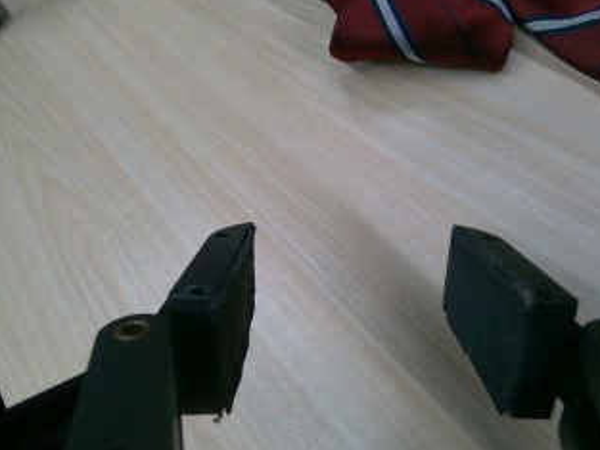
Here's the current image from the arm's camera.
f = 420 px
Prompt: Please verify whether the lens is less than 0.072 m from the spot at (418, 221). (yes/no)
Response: No.

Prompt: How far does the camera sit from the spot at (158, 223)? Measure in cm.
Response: Approximately 18.7 cm.

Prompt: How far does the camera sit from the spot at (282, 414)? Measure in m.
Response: Approximately 0.142 m.

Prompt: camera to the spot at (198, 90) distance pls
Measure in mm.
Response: Approximately 204 mm.

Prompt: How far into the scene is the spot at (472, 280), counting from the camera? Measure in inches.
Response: Approximately 3.4 in.

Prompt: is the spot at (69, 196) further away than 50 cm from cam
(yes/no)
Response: No.

